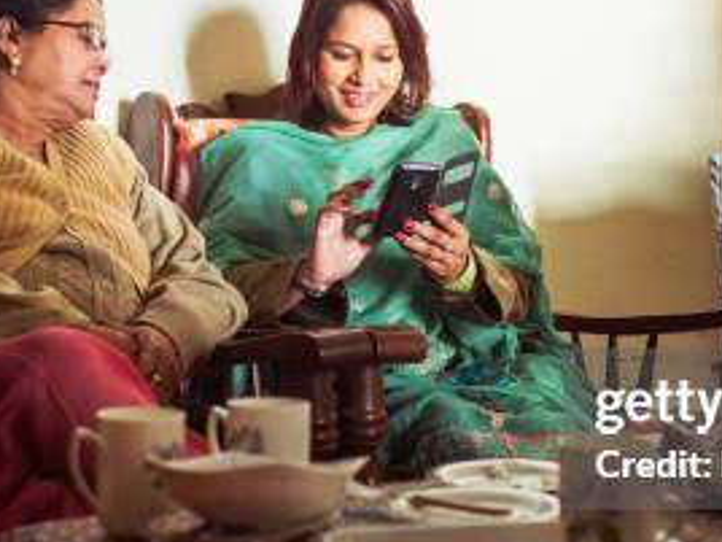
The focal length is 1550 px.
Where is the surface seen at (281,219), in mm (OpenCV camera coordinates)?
(-133, -86, 2603)

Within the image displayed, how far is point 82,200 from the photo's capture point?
238 centimetres

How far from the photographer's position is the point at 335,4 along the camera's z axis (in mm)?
2725

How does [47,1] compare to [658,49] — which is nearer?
[47,1]

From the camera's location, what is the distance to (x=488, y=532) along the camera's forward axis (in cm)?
122

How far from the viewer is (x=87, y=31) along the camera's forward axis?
247 centimetres

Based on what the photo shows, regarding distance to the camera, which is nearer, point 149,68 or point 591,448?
point 591,448

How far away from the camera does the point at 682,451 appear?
1487 millimetres

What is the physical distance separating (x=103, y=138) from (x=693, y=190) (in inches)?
63.5

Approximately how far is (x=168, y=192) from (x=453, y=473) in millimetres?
1240

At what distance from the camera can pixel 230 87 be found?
292 centimetres

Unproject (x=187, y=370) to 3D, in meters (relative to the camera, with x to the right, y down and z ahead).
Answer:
(-0.25, 0.14, 2.24)

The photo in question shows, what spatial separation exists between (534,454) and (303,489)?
1.12 meters

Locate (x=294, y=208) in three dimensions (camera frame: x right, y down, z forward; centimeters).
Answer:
(-11, -10, 261)

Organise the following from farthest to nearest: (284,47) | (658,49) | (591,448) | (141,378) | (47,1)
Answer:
1. (658,49)
2. (284,47)
3. (47,1)
4. (141,378)
5. (591,448)

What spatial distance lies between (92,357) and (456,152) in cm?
102

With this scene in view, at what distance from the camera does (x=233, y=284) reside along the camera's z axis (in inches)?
100

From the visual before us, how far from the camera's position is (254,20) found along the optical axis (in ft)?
9.64

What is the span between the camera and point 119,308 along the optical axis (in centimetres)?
231

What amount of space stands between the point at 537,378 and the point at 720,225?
25.1 inches

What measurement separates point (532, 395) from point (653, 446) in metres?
1.02

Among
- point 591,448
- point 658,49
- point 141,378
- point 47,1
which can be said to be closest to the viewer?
point 591,448

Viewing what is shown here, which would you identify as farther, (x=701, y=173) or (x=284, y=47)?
(x=701, y=173)
